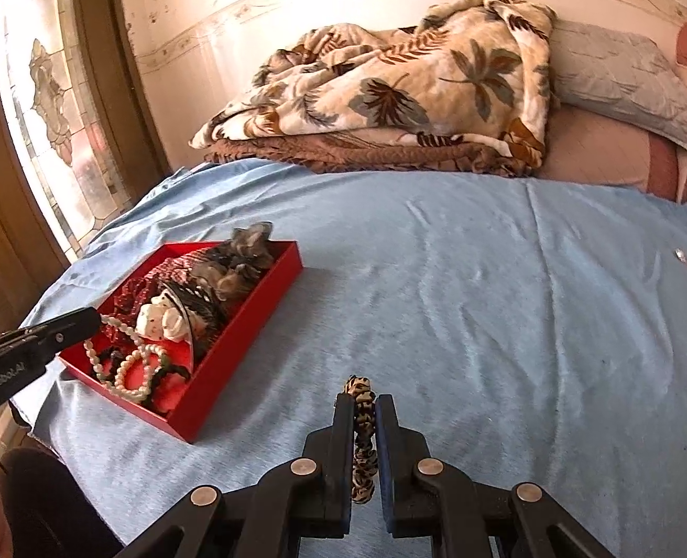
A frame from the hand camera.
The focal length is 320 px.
In terms of depth, which comes first from the camera: the point at (491, 365) or the point at (236, 482)?
A: the point at (236, 482) B: the point at (491, 365)
A: the point at (236, 482)
In terms of depth, which comes first from the camera: the point at (136, 128) or the tray located at (229, 356)?
A: the tray located at (229, 356) B: the point at (136, 128)
A: the tray located at (229, 356)
In terms of depth, which comes first from the camera: the point at (327, 256) or the point at (301, 469)?
A: the point at (301, 469) B: the point at (327, 256)
A: the point at (301, 469)
In terms of depth, which comes first from the camera: the point at (329, 434) or the point at (471, 352)?
A: the point at (329, 434) B: the point at (471, 352)
A: the point at (329, 434)
